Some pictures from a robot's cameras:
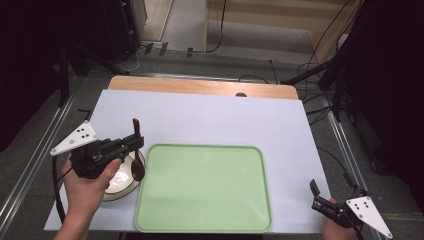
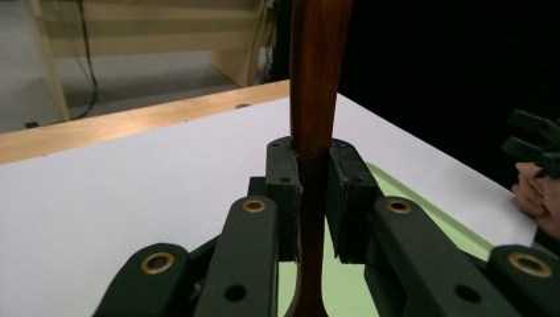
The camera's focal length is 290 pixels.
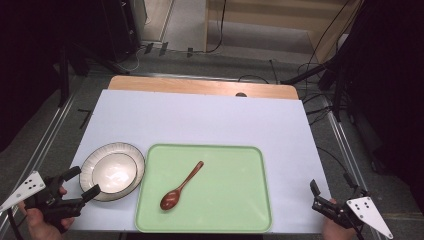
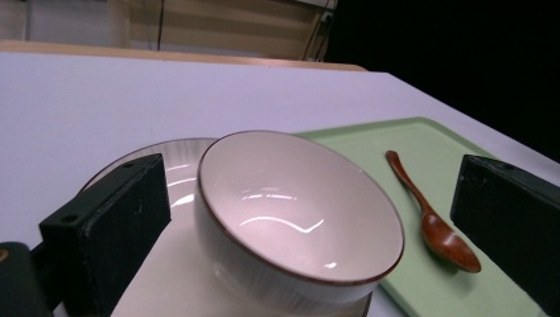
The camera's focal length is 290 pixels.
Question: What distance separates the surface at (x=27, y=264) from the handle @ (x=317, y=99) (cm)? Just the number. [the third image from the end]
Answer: 32.4

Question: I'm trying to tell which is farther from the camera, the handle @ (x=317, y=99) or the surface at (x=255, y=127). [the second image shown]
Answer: surface at (x=255, y=127)

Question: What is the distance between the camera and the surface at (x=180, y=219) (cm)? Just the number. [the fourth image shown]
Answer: 21.2

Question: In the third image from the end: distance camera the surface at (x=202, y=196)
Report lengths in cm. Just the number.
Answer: 37.0

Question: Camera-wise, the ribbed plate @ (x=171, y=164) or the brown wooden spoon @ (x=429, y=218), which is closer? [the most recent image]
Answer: ribbed plate

